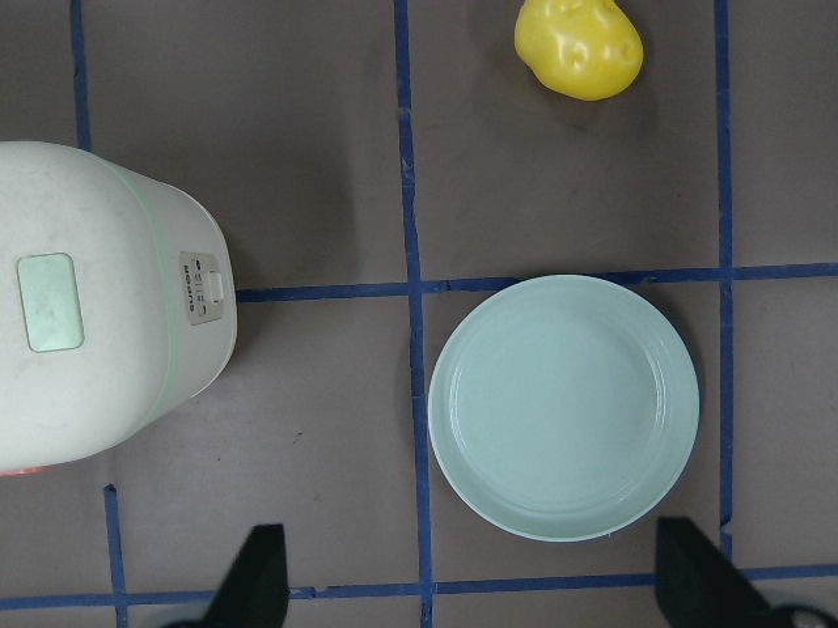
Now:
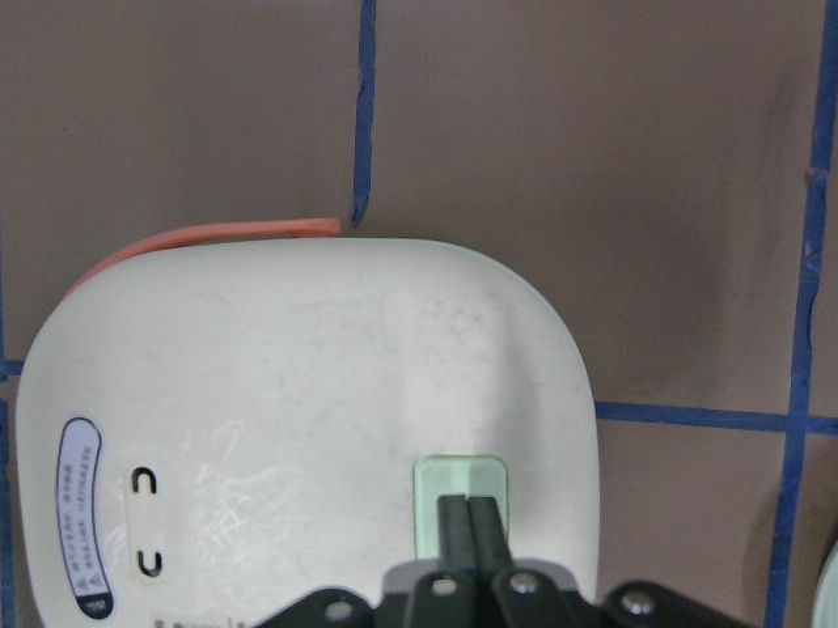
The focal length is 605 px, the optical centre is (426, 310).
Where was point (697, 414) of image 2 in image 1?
[347, 289]
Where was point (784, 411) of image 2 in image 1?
[405, 280]
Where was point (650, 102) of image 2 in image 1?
[285, 68]
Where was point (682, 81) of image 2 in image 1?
[306, 52]
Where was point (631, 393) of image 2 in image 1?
[300, 279]
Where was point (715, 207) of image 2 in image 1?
[339, 139]
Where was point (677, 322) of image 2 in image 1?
[324, 224]
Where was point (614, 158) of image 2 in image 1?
[266, 109]
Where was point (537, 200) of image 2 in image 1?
[215, 144]
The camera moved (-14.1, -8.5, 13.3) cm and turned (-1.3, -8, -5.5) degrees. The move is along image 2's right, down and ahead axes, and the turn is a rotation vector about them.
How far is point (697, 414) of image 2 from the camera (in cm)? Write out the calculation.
Match in image 1: (347, 289)
Lens distortion: small
With the camera's turn undone = (347, 289) rotated by (1.3, 8, 5.5) degrees = (435, 272)
Parallax in x = 435 - 697 = -262 px
Pixels from centre = 435 - 426 = 9 px
Depth = (focal length * move right - pixels from centre * move ahead) / parallax = (605 * (-14.1) - 9 * 13.3) / (-262) = (-8530.5 - 119.7) / (-262) = -8650.2 / (-262) = 33.0 cm
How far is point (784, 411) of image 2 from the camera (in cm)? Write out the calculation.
Match in image 1: (405, 280)
Lens distortion: small
With the camera's turn undone = (405, 280) rotated by (1.3, 8, 5.5) degrees = (493, 268)
Parallax in x = 493 - 784 = -291 px
Pixels from centre = 493 - 426 = 67 px
Depth = (focal length * move right - pixels from centre * move ahead) / parallax = (605 * (-14.1) - 67 * 13.3) / (-291) = (-8530.5 - 891.1) / (-291) = -9421.6 / (-291) = 32.4 cm
